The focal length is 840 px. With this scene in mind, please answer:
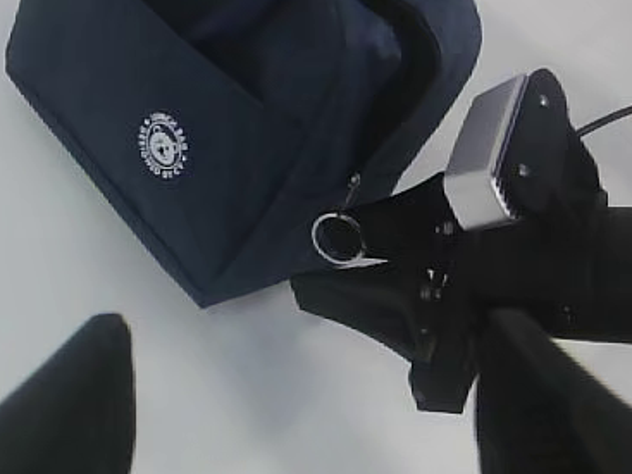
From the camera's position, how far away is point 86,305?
45.3 cm

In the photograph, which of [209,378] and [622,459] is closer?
[622,459]

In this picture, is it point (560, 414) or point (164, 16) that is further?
point (164, 16)

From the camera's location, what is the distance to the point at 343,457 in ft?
1.47

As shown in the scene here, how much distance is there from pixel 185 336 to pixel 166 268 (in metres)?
0.04

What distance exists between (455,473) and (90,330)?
1.250 ft

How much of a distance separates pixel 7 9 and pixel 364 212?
0.31 metres

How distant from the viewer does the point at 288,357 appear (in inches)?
18.52

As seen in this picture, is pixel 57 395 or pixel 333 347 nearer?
pixel 57 395

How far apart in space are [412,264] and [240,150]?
100 millimetres

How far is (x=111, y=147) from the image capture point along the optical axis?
455 mm

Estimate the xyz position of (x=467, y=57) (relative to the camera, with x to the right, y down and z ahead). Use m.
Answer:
(0.072, -0.085, 0.401)

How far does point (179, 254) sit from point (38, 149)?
123mm

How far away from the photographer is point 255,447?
43.9 cm

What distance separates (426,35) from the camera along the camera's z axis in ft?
1.25

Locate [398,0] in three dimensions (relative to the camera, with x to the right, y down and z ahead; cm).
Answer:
(3.8, -10.9, 38.3)

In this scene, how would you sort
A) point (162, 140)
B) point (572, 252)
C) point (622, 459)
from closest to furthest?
point (622, 459) < point (572, 252) < point (162, 140)

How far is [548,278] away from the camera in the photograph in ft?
1.07

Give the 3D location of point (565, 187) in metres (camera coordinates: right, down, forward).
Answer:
(0.095, -0.019, 0.326)

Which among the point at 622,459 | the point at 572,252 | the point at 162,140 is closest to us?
the point at 622,459

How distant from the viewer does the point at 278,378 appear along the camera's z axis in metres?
0.46

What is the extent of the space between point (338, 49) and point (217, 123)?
7.4cm

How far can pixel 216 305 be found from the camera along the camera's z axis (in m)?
0.47
